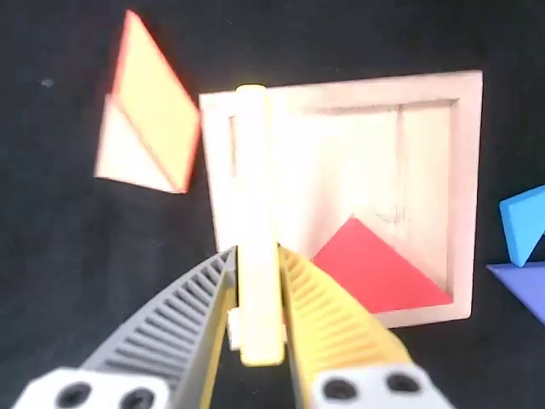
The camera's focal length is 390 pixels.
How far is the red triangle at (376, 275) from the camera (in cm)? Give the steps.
Real size: about 5.7 cm
Edge pixels: (331, 238), (416, 308)
Apparent size = sqrt((416 - 331)^2 + (308 - 238)^2) = 110 px
Distance from the camera = focal length * real size / apparent size = 390 * 5.7 / 110 = 20.2 cm
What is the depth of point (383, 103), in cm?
17.5
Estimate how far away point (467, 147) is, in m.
0.181
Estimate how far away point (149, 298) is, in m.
0.189
